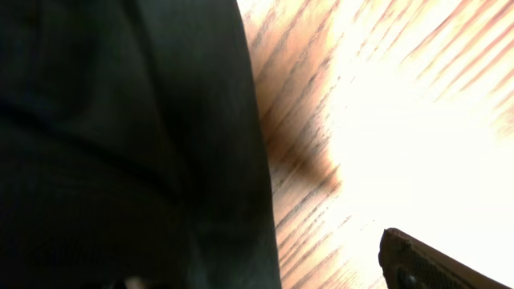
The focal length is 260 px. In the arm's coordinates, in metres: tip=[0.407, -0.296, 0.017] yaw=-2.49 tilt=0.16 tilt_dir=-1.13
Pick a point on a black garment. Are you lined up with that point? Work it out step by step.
Black garment: pixel (136, 189)
Going straight down, the gripper lands at: (254, 212)
Error right in the picture ≈ -0.047 m
Error up in the picture ≈ 0.013 m
Picture right, in the arm's axes = (cos(yaw), sin(yaw)) = (cos(-2.49), sin(-2.49)) = (-0.795, -0.606)
Picture up, in the arm's axes = (-sin(yaw), cos(yaw)) = (0.606, -0.795)
Move = error right × picture right + error up × picture up = -0.047 × (-0.795, -0.606) + 0.013 × (0.606, -0.795) = (0.045, 0.018) m
New position = tip + move = (0.407, -0.296) + (0.045, 0.018) = (0.452, -0.278) m
Length of the move = √(0.045² + 0.018²) = 0.048 m
Lined up (within 0.02 m)? 0.048 ≥ 0.02, so no
